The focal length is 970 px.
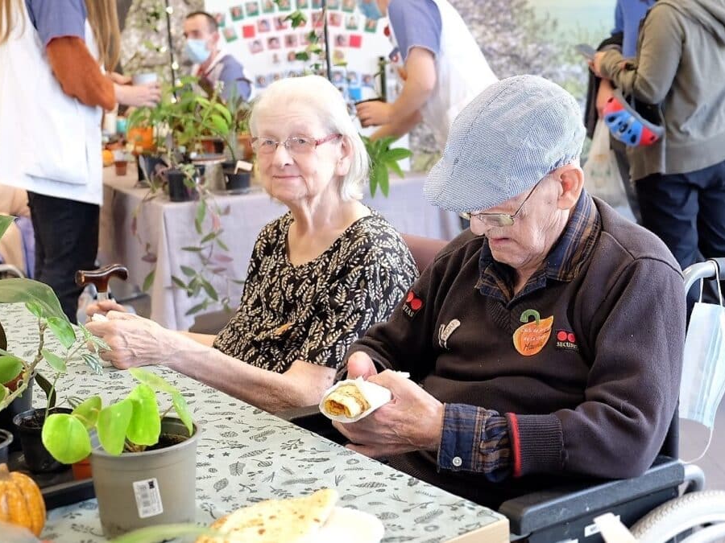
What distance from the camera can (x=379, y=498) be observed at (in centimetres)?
109

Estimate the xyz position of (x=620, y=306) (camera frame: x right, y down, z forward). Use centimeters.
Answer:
(36, 5, 136)

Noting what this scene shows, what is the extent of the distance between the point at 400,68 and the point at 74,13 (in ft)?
3.70

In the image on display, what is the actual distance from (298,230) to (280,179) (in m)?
0.13

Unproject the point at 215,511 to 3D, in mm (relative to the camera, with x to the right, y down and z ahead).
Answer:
(-163, 266, 1077)

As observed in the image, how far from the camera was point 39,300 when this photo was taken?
3.80 ft

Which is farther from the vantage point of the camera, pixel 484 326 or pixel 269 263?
pixel 269 263

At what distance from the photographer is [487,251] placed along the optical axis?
1.60 m

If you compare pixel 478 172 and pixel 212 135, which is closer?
pixel 478 172

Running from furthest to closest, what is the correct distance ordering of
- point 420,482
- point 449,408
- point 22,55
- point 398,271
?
point 22,55 → point 398,271 → point 449,408 → point 420,482

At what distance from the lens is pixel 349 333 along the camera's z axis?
188cm

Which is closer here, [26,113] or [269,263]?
[269,263]

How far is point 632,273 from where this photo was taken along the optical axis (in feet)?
4.54

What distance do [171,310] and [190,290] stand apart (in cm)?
10

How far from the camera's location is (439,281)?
5.61ft

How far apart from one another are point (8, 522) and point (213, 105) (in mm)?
2666

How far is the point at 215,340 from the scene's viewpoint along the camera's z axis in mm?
2252

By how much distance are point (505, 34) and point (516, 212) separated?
500cm

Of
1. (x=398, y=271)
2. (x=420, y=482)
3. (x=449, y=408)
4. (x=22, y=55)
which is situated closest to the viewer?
(x=420, y=482)

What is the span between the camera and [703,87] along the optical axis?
357 centimetres

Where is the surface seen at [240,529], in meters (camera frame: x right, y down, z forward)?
(-0.12, 0.26, 0.97)

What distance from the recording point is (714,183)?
12.2ft

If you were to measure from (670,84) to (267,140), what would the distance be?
1.97 m
